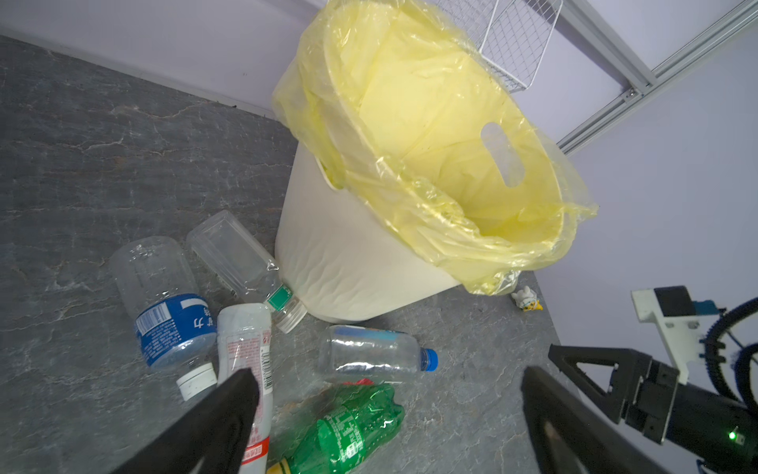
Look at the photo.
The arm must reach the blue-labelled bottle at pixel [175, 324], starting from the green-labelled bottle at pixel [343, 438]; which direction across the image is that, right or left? left
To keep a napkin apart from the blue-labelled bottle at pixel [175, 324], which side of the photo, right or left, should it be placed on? right
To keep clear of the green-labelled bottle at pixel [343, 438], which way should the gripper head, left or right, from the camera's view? right
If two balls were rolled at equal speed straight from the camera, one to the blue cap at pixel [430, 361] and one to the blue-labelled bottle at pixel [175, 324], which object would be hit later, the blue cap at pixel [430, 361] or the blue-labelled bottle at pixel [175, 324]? the blue cap
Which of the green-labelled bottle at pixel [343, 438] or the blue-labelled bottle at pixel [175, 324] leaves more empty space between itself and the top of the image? the green-labelled bottle
